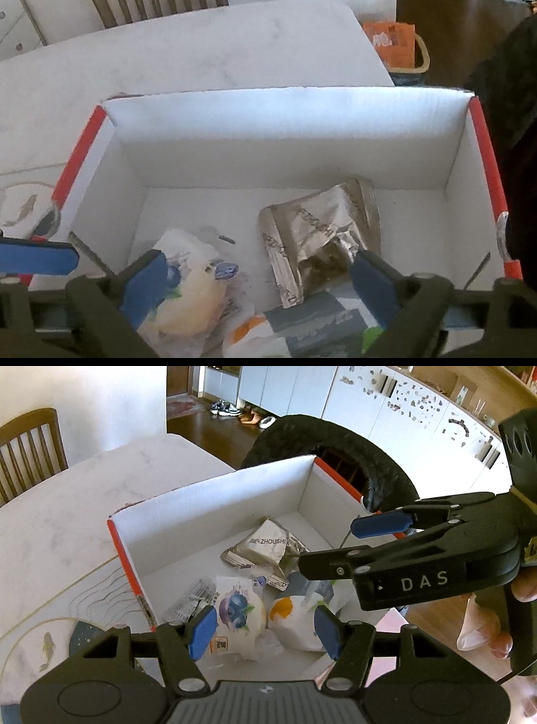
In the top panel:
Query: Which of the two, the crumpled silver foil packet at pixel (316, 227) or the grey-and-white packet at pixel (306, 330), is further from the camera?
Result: the crumpled silver foil packet
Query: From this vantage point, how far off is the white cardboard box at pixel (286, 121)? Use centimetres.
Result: 28.1 cm
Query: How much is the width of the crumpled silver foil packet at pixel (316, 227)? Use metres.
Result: 0.086 m
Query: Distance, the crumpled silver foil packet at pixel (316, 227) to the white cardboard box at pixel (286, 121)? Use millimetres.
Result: 78 mm
